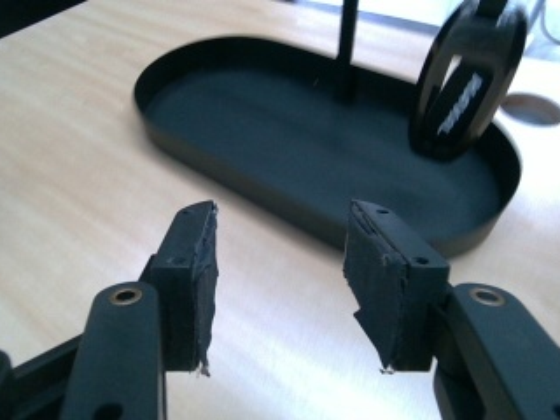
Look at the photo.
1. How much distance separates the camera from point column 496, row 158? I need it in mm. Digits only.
271
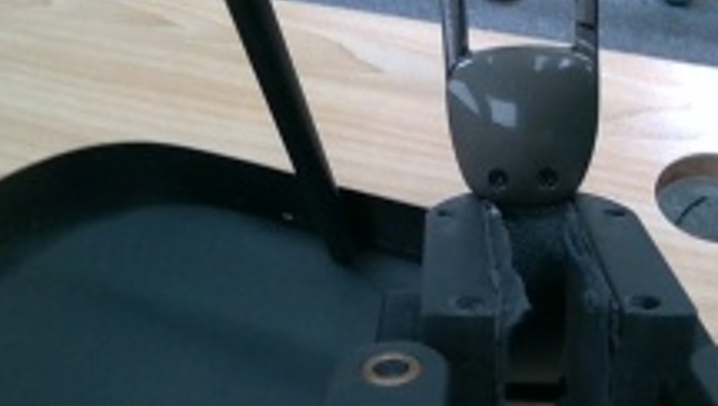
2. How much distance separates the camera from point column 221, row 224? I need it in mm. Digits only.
322
